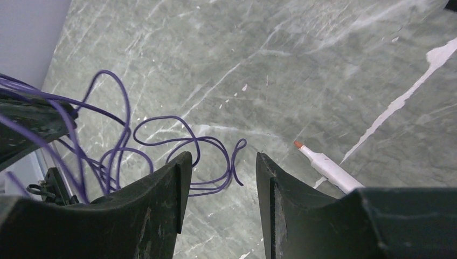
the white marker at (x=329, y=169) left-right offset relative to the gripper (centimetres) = right by 7
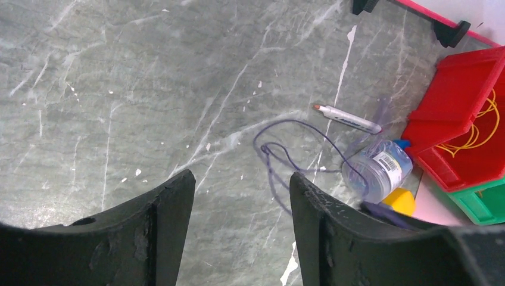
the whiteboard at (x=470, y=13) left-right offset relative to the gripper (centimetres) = right by 27
